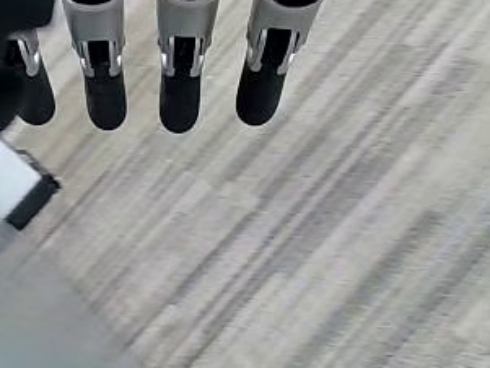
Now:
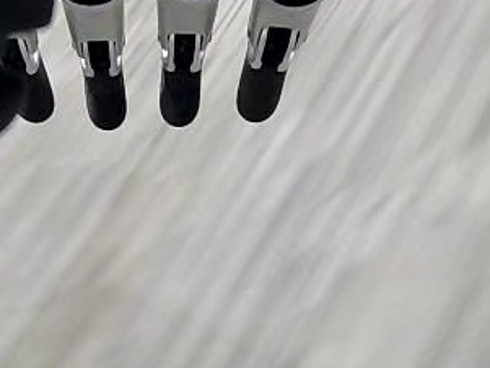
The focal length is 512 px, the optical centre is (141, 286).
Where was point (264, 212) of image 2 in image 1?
out of view
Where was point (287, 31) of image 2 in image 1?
on the gripper
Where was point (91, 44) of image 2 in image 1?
on the gripper
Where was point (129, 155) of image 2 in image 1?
out of view
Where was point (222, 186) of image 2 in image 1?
out of view
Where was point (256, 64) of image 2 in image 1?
on the gripper
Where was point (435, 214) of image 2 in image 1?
out of view
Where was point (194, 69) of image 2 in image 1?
on the gripper
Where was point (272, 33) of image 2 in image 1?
on the gripper
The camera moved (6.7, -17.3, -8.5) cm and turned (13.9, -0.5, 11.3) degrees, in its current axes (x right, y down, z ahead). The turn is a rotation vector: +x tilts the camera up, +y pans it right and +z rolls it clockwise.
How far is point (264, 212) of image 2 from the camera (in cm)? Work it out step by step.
Match in image 1: out of view, so can't triangulate
Depth by eye ≈ 102.0 cm
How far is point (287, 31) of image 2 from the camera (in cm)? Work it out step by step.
Match in image 1: it moves with the camera, so can't triangulate
Depth by eye ≈ 12.8 cm
